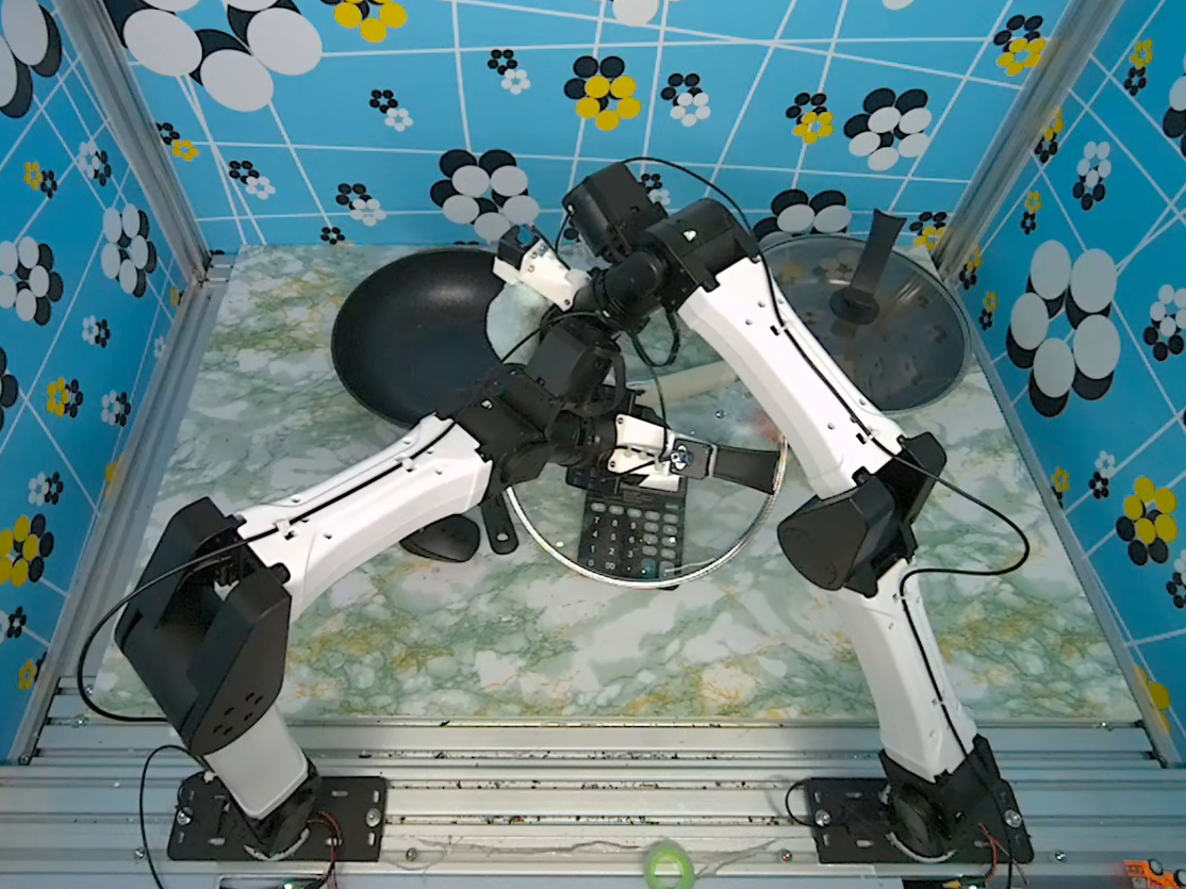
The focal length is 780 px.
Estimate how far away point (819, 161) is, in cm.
113.2
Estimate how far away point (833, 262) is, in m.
1.197
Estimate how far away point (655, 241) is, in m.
0.595
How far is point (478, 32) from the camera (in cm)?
98.5
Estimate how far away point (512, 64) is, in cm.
102.0
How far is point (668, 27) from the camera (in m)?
0.983
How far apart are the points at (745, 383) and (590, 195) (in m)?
0.204
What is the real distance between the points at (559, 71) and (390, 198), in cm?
32.7
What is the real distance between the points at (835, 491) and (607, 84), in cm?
66.9
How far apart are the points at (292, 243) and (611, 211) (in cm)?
74.8
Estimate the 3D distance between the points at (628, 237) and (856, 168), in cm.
64.9
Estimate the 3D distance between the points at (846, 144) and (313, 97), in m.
0.745
